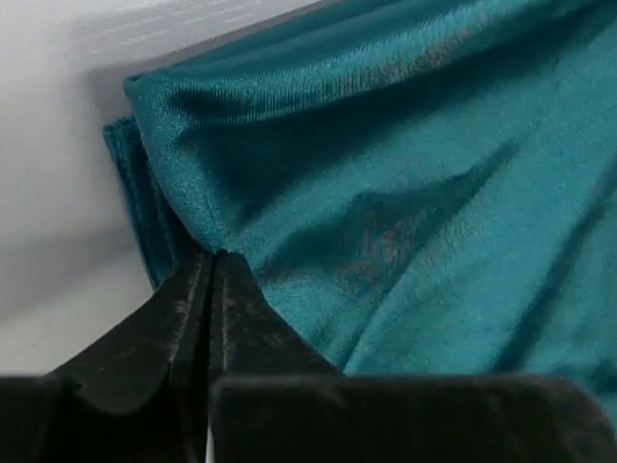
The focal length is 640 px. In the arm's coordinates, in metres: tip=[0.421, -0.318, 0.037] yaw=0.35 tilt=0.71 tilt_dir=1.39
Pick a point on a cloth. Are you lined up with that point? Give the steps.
Cloth: at (470, 166)
Spot straight below the gripper: (186, 231)
Error right in the picture ≈ 0.091 m
Error up in the picture ≈ 0.008 m
Picture right, in the arm's axes = (cos(yaw), sin(yaw)) = (cos(0.35), sin(0.35)) = (0.939, 0.343)
Picture up, in the arm's axes = (-sin(yaw), cos(yaw)) = (-0.343, 0.939)
Move = error right * picture right + error up * picture up = 0.091 * (0.939, 0.343) + 0.008 * (-0.343, 0.939) = (0.083, 0.039) m
Target = tip + move = (0.421, -0.318) + (0.083, 0.039) = (0.504, -0.279) m
Distance to move = sqrt(0.083^2 + 0.039^2) = 0.092 m
Lined up (within 0.02 m)? 0.092 >= 0.02, so no
